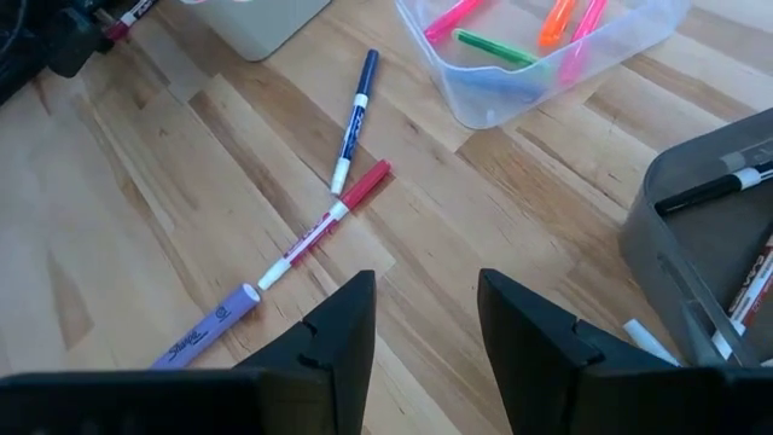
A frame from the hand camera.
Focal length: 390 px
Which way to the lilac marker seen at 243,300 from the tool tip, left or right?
That's left.
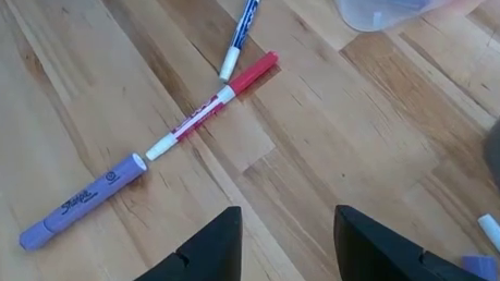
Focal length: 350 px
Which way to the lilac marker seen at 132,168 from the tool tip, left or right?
That's left.
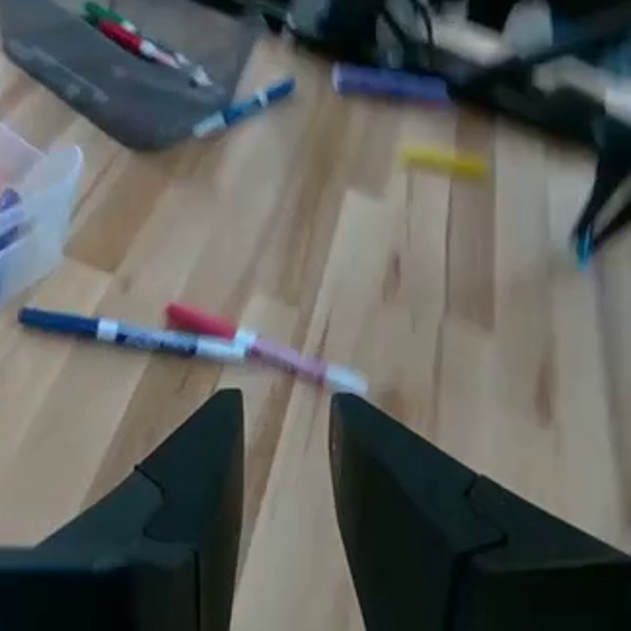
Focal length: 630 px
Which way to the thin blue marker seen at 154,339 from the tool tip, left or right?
That's left.
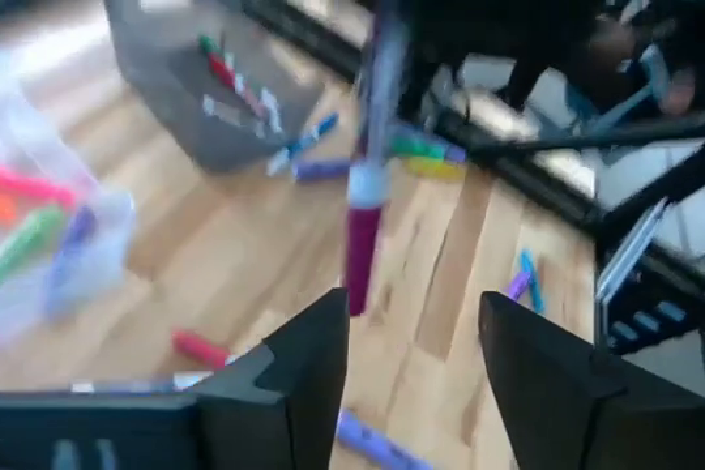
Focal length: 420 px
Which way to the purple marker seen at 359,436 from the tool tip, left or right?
That's left.
